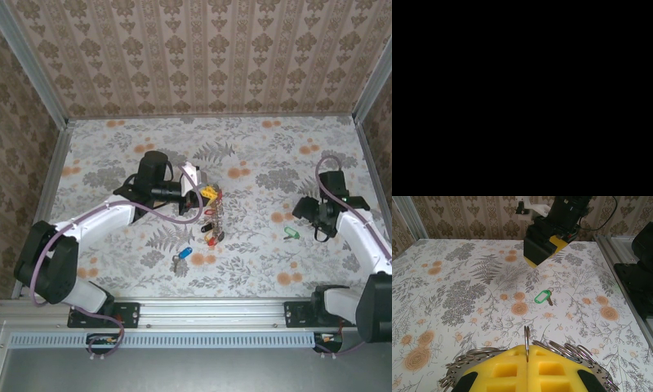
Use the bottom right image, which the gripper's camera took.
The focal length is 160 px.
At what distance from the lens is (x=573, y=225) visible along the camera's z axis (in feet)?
0.908

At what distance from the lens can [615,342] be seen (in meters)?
0.304

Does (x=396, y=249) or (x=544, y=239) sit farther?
(x=396, y=249)

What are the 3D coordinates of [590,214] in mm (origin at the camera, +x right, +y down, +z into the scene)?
(252, -295, 585)

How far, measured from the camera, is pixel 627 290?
0.403m

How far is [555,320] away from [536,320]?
0.131 ft

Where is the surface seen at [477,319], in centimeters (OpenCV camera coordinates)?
(-9.9, 5.6, 35.4)

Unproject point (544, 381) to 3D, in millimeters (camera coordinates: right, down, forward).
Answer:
(8, 32, 58)

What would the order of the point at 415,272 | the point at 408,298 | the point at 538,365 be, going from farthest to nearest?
the point at 415,272 > the point at 408,298 > the point at 538,365

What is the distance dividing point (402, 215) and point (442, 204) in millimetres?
161

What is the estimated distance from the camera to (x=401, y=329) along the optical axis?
13.42 inches

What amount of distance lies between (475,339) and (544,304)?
172 mm

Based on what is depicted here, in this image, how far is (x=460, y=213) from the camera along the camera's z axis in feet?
2.057

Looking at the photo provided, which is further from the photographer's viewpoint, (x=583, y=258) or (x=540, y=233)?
(x=583, y=258)

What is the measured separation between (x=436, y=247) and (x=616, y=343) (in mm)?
642

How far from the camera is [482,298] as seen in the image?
0.400 meters

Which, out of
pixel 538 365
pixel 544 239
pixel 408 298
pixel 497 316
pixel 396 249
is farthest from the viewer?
pixel 396 249

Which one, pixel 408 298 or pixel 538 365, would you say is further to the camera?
pixel 408 298

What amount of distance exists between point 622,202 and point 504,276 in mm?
491

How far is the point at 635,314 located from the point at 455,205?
0.685 meters

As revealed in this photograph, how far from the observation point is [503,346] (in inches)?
12.05

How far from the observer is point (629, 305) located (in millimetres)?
369

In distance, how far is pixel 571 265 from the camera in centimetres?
49.1
